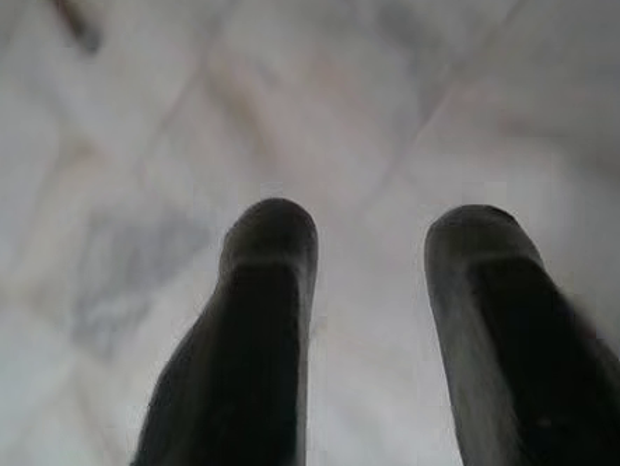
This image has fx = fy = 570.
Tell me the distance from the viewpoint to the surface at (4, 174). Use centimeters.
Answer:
Approximately 80.7 cm.
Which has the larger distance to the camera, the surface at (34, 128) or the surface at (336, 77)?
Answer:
The farther one is the surface at (34, 128).
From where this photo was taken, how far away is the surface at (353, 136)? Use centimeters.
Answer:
Roughly 64.2 cm.
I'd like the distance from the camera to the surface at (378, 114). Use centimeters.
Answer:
It's about 63.2 cm away.
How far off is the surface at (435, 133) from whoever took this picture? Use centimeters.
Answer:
Looks like 61.7 cm.
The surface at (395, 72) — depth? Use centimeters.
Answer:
About 62.4 cm from the camera.
